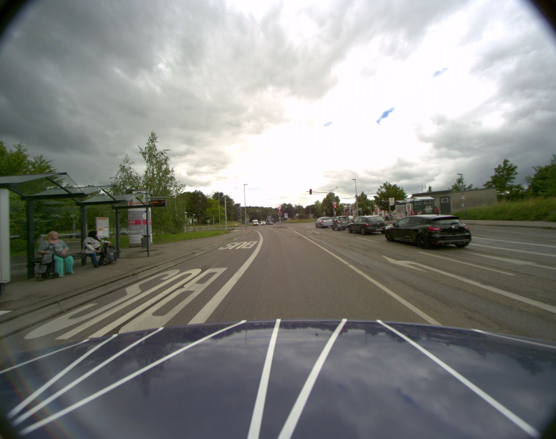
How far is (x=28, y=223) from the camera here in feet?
18.5

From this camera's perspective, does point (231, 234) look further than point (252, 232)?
No

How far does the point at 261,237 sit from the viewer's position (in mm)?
19532

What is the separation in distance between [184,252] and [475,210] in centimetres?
2760

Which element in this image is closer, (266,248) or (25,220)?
(25,220)

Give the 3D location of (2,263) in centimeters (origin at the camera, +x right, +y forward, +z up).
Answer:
(-584, 412, -87)

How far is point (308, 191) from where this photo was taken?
34.6 metres

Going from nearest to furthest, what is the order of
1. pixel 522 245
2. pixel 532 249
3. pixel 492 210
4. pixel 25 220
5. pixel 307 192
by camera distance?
pixel 25 220
pixel 532 249
pixel 522 245
pixel 492 210
pixel 307 192

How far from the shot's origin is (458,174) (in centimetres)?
2140

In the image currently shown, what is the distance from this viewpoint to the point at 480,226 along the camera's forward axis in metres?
14.8

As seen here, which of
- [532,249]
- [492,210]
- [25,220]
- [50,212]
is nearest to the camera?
[25,220]

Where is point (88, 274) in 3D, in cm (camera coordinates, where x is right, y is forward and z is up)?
(-639, 654, -175)

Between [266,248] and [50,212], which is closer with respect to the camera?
[266,248]

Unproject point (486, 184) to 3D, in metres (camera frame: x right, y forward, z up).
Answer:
(38.30, 36.04, 6.86)

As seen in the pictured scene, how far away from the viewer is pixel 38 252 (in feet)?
18.3

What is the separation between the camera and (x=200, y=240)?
17.9m

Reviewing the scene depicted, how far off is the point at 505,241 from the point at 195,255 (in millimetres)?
14963

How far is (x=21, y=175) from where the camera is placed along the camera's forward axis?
17.3 meters

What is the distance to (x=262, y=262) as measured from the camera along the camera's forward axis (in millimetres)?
8062

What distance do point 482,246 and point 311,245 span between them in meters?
7.71

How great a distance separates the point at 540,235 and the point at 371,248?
8989mm

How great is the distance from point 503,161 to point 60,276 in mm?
34943

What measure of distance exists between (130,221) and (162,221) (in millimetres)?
7103
